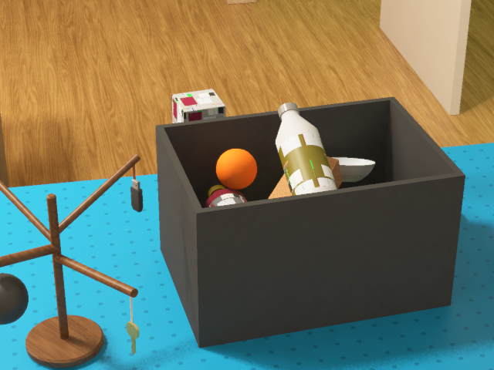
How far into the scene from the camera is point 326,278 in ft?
5.206

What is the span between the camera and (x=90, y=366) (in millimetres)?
1550

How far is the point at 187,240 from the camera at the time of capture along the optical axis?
155.8 centimetres

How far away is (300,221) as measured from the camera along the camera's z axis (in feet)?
5.011

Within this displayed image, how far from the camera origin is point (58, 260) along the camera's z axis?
150.6 cm

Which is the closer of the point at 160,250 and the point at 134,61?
the point at 160,250

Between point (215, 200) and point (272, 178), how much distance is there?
15.8cm

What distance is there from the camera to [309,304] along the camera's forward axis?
1.601 metres

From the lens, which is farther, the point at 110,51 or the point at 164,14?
the point at 164,14

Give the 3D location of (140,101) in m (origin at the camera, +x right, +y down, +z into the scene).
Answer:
(-0.371, -0.293, 3.990)

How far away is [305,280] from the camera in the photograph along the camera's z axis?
1579 millimetres

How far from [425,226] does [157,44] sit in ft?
9.734

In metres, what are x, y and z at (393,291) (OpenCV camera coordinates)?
(0.209, 0.153, 1.632)

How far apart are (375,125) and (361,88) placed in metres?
2.328

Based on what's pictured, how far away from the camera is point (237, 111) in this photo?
392.4 cm

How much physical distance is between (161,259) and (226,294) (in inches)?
9.87

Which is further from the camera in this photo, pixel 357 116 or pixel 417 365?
pixel 357 116
